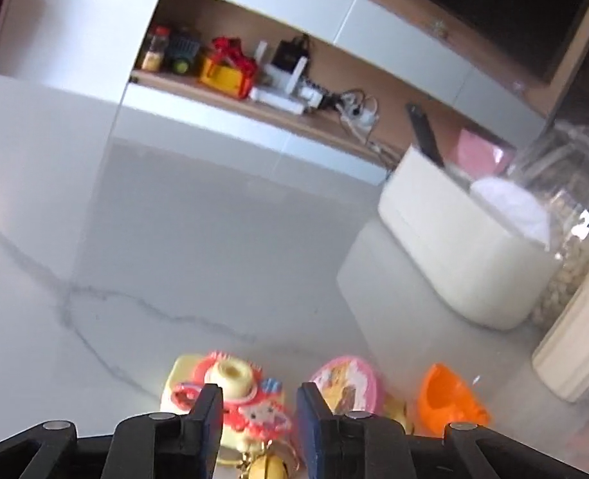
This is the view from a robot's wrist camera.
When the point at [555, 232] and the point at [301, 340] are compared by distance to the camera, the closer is the point at [301, 340].
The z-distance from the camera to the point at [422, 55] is 158.2cm.
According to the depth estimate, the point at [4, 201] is 28.1cm from the camera.
